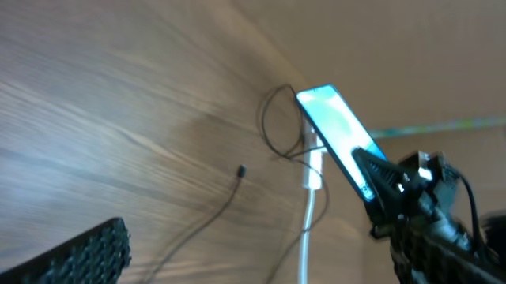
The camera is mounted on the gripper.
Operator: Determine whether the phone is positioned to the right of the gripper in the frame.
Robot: Yes
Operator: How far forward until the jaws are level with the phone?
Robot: Around 8.9 in forward.
